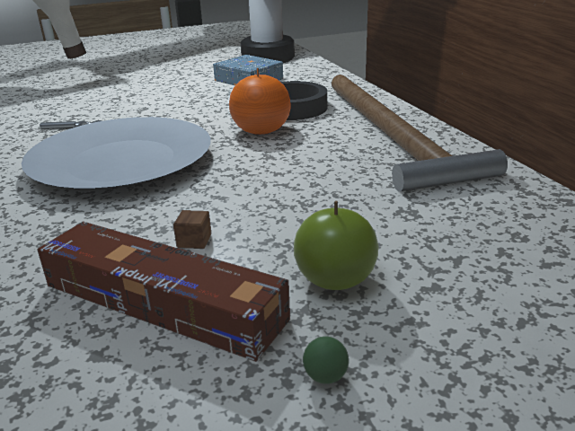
the camera and the plate near (116, 152) less than 36 cm apart? Yes or no?
Answer:
No
Which is closer: the hammer near (420, 146), point (109, 287)?
Answer:
point (109, 287)
Roughly how much farther back than the box near (246, 68) is point (498, 93)? Measure in centimetres. Number only.
Answer:
21.4
Is point (131, 111) in front of point (243, 282), as seen from the camera? Yes or no?
Answer:
No
